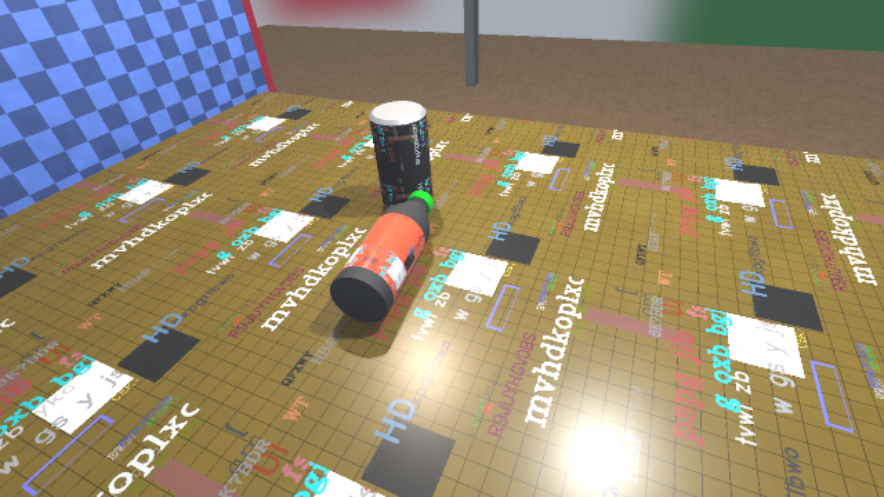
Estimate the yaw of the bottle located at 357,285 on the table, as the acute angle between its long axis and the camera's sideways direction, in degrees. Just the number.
72
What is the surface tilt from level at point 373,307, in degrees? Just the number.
90
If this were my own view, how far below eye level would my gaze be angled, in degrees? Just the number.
39
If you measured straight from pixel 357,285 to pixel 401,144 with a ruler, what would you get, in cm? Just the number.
18.7
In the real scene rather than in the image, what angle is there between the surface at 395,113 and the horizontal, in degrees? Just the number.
1
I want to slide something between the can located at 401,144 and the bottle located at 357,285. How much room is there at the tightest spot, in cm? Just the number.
1.1
